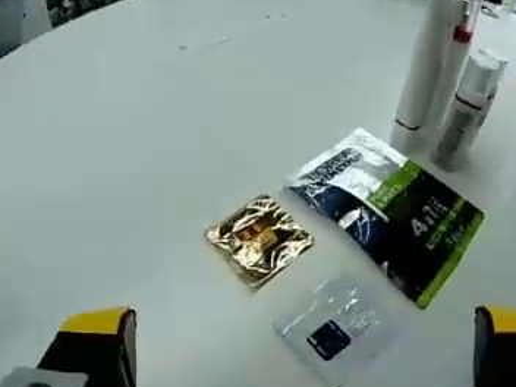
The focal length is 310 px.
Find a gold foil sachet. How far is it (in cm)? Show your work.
Position in the image: (258, 239)
Opposite edges: (229, 262), (289, 214)
Size in the image = sqrt((289 - 229)**2 + (262 - 214)**2) = 77 px
Actual size ~ 6.3 cm
Distance = focal length * actual size / size in the image = 310 * 6.3 / 77 = 25.4 cm
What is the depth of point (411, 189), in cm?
27.6
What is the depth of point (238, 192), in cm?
27.1
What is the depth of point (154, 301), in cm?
19.6
